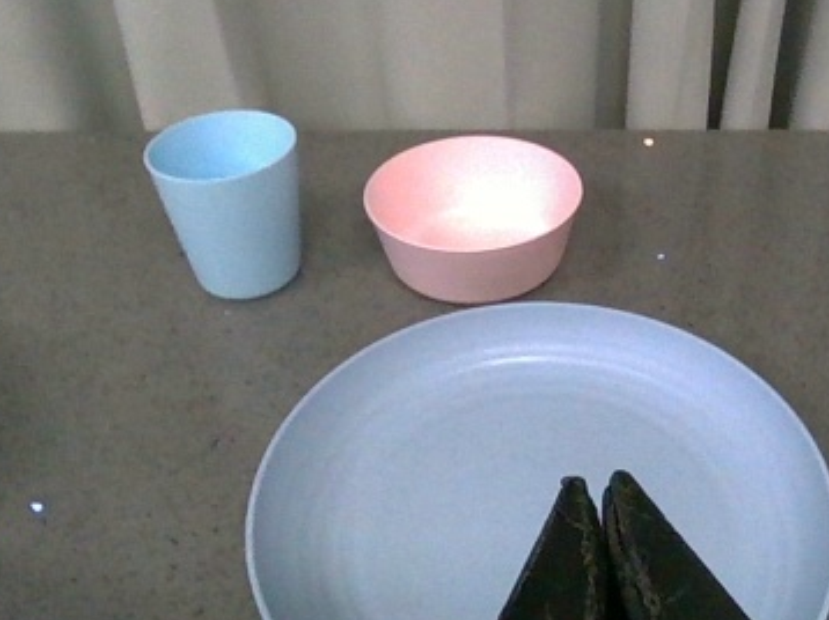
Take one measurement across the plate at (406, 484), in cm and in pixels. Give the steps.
Actual size ≈ 22.0 cm
Edges: (251, 575), (813, 445)
Size in the image = √((813 - 251)² + (575 - 445)²) = 577 px
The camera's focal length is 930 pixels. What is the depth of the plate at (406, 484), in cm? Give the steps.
Distance from the camera = focal length × actual size / size in the image = 930 × 22.0 / 577 = 35.5 cm
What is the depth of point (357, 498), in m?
0.382
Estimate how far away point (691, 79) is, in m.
0.642
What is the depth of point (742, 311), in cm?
49.5
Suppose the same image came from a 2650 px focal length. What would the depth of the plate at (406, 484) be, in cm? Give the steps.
Distance from the camera = focal length × actual size / size in the image = 2650 × 22.0 / 577 = 101.0 cm
